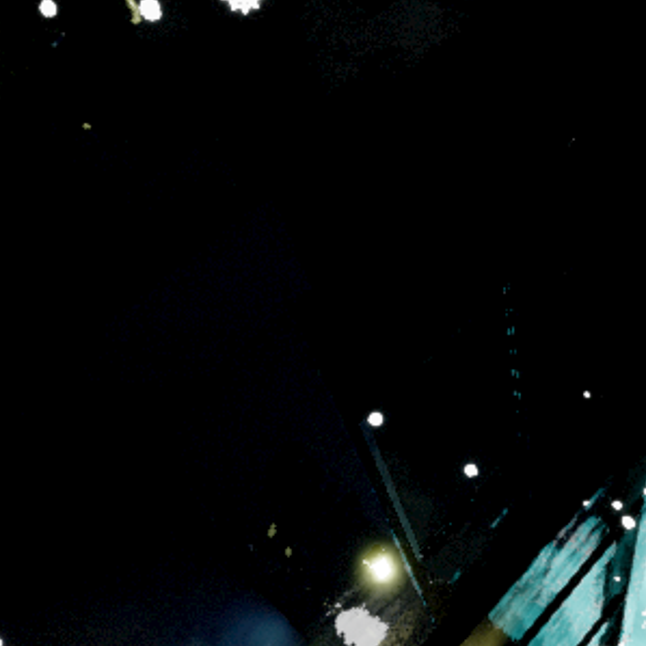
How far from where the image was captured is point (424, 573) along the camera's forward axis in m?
10.5

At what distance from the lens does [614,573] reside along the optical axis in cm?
1742

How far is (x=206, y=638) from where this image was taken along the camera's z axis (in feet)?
24.1

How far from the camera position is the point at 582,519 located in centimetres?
1325

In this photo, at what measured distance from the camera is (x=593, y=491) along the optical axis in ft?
42.3

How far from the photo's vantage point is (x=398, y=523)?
30.1 feet

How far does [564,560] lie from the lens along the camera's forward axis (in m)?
14.6
